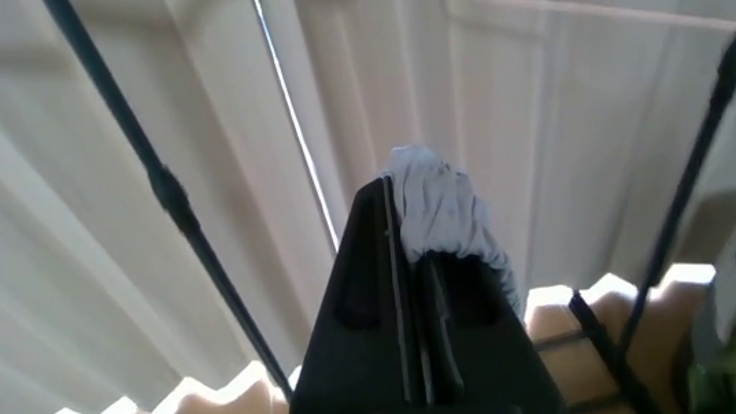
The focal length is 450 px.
farther item, point <577, 387> vs point <47, 258> ... Point <577, 387>.
camera range to point <114, 269> ... 84.5 centimeters.
point <662, 43> camera range ... 74.6 centimeters.
point <265, 392> observed depth ... 123.1 centimeters.
less depth (point <34, 217> vs point <196, 63>) ... Point <196, 63>.
3D distance between point <34, 217> and point <662, 43> ... 110.7 centimeters.
distance between point <114, 269> and point <47, 258> ... 12.8 centimeters.
